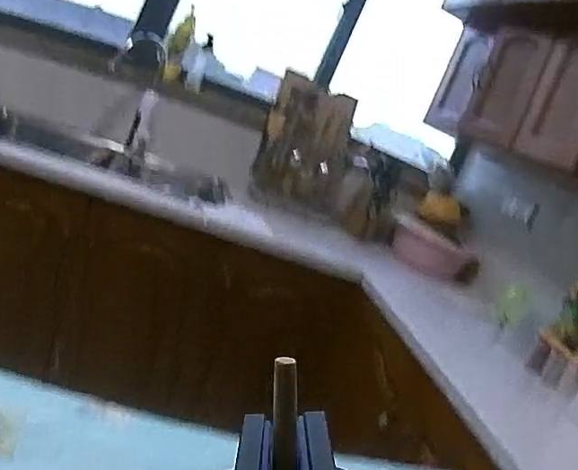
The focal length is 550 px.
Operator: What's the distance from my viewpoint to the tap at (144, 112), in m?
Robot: approx. 1.708 metres
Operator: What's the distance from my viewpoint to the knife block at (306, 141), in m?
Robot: approx. 1.830 metres
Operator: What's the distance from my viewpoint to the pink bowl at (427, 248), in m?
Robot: approx. 1.896 metres
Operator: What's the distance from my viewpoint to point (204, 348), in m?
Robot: approx. 1.488 metres
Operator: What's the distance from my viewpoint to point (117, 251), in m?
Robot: approx. 1.346 metres
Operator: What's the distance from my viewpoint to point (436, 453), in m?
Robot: approx. 0.951 metres
